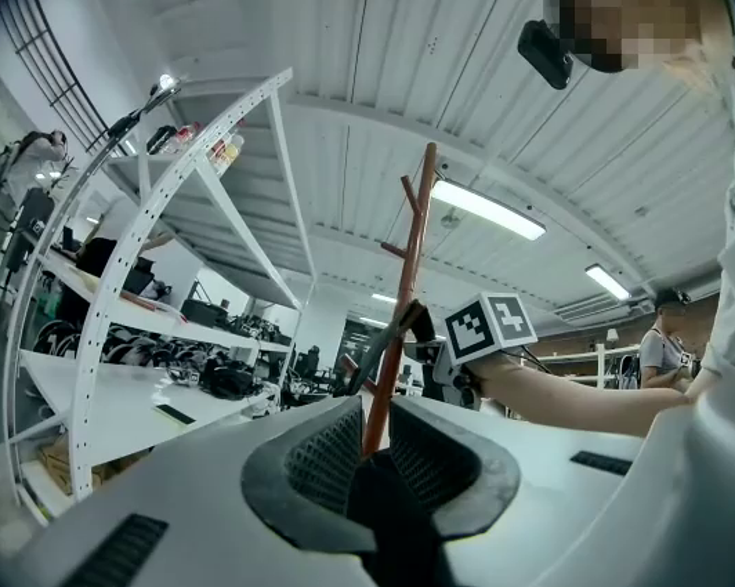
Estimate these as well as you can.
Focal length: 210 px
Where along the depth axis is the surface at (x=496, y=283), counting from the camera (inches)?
132.3 inches

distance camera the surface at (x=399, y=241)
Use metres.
3.100 metres

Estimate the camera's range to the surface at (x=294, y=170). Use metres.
2.206 metres

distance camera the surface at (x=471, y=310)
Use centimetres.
21.5 centimetres

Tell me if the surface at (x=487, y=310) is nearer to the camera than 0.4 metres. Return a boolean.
True

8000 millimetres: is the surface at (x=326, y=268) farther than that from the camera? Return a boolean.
False

